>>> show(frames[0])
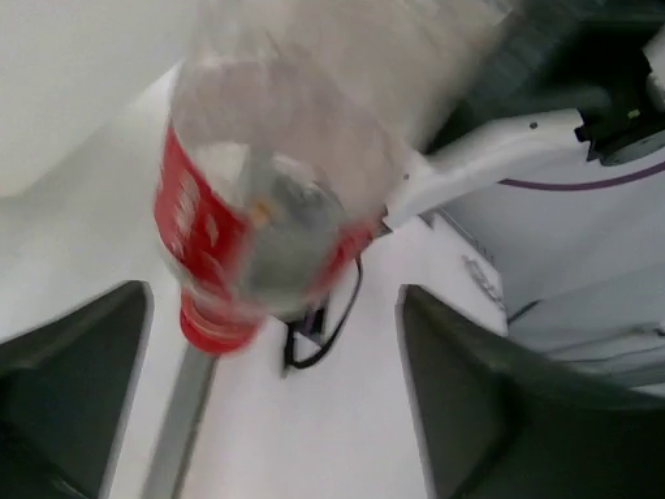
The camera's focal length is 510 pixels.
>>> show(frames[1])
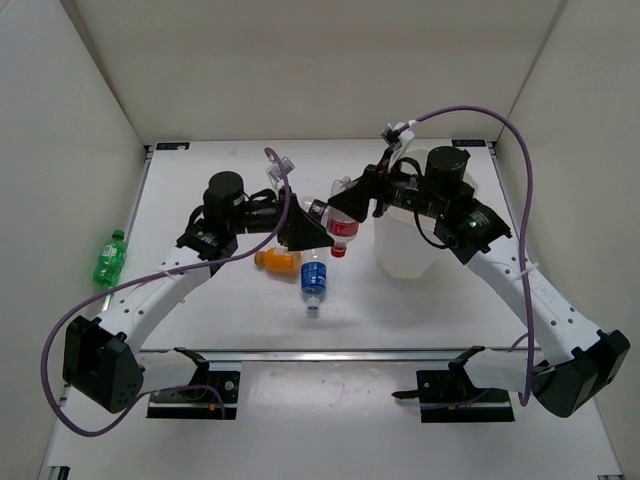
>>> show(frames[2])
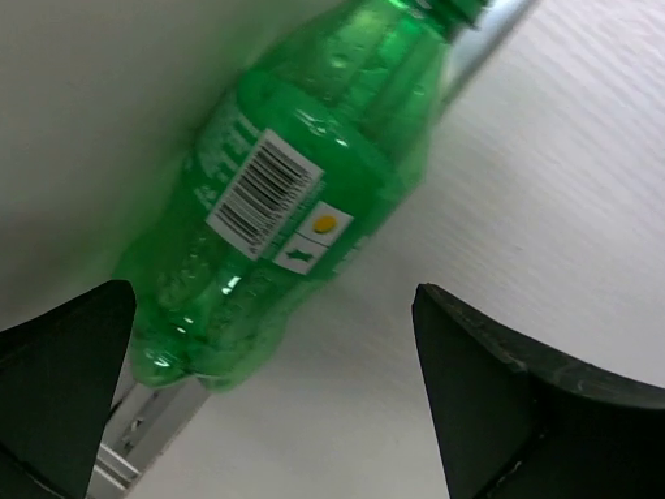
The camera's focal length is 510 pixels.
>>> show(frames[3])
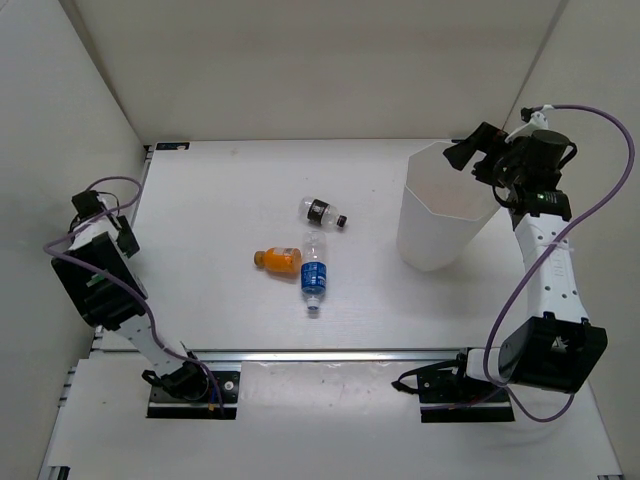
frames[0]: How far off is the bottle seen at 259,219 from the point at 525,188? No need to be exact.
roughly 87cm
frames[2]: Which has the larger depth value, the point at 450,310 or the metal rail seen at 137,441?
the metal rail seen at 137,441
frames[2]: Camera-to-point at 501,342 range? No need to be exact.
roughly 10cm
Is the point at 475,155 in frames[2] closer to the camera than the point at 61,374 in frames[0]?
no
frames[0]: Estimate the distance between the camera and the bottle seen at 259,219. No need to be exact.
roughly 15cm
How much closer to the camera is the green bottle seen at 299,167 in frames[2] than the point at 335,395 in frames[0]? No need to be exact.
45cm
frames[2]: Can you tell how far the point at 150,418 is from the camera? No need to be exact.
roughly 23cm
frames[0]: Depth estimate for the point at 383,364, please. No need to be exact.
roughly 66cm
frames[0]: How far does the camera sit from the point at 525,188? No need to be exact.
roughly 93cm
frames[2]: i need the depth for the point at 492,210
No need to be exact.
roughly 17cm
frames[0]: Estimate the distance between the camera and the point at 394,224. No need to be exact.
roughly 51cm
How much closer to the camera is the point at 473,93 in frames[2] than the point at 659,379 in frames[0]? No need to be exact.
188cm
